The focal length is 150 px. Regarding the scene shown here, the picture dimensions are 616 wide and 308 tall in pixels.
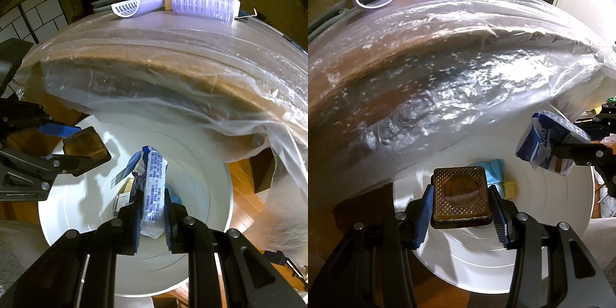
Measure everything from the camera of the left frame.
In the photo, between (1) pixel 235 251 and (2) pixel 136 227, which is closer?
(1) pixel 235 251

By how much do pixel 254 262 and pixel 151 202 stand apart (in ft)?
0.237

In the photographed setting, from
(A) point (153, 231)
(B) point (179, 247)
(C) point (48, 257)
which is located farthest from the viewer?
(A) point (153, 231)

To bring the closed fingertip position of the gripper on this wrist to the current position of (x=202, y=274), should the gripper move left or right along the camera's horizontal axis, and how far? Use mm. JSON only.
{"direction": "right", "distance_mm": 18}

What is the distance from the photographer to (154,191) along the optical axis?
9.8cm

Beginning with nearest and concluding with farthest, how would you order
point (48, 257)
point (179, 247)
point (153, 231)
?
point (48, 257) → point (179, 247) → point (153, 231)

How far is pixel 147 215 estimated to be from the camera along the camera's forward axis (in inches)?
3.35

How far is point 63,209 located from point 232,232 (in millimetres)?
199

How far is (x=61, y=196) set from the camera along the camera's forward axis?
6.65 inches

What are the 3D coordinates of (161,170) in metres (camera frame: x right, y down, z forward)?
(0.006, 0.012, 0.110)

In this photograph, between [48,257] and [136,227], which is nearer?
[48,257]

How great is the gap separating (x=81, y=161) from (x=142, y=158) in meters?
0.050

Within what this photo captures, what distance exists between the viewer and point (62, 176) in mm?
179

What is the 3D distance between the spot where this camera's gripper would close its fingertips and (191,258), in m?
0.080

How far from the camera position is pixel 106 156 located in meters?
0.130

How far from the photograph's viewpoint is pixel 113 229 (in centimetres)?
6.5

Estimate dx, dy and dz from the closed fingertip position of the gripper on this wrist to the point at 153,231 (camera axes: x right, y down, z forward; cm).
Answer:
(-0.1, 1.1, -3.9)

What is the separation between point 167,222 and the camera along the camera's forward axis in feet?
0.260

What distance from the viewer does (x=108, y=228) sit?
0.065 meters

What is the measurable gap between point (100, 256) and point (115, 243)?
0.044 feet

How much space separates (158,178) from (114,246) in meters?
0.058

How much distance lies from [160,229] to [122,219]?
0.027 meters

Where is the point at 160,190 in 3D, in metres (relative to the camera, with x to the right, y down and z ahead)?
(0.005, 0.025, 0.099)

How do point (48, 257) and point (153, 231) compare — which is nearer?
point (48, 257)

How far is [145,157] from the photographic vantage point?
0.393 ft

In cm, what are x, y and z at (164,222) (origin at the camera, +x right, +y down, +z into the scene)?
(0.7, 4.3, 8.5)
